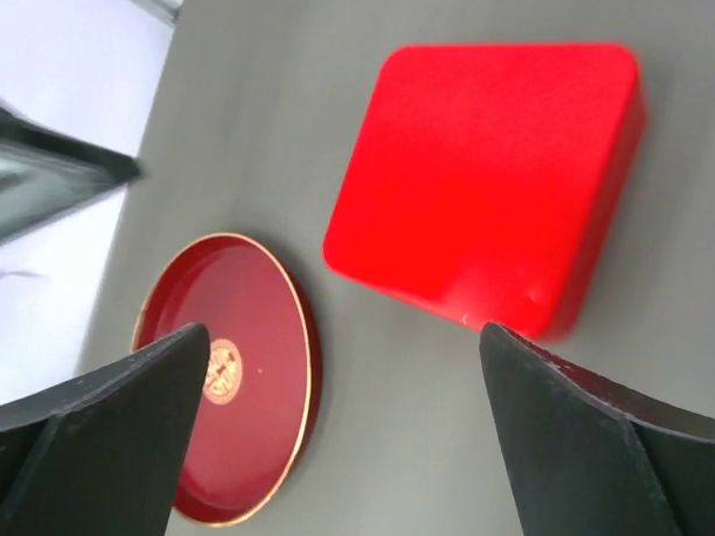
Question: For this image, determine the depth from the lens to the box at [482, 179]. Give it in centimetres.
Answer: 29.7 cm

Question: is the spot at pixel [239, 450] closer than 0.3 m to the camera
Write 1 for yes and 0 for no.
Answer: 0

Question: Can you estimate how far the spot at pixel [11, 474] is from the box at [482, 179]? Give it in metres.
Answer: 0.281 m

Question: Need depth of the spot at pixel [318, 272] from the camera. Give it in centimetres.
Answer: 45.6 cm

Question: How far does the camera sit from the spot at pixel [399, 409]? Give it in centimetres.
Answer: 38.0 cm

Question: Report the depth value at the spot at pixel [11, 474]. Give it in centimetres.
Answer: 6.2 cm

